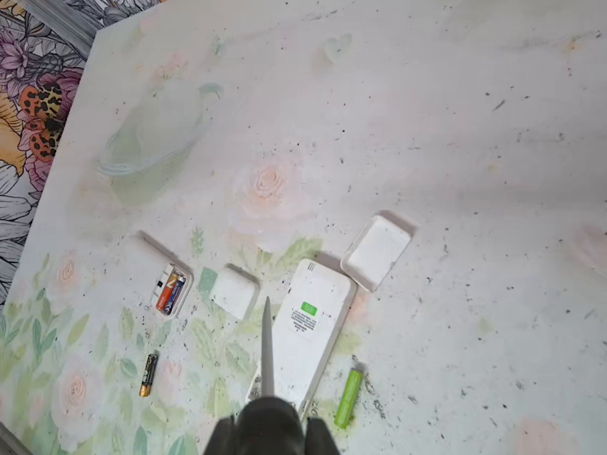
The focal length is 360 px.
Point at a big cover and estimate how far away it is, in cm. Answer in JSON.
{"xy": [375, 253], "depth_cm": 31.0}
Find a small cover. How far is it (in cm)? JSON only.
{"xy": [236, 293], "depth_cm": 36.8}
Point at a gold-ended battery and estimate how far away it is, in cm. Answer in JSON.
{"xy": [147, 374], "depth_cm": 41.0}
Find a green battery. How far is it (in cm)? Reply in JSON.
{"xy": [349, 398], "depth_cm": 28.4}
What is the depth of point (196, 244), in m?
0.434
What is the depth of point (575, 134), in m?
0.257
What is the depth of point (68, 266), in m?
0.575
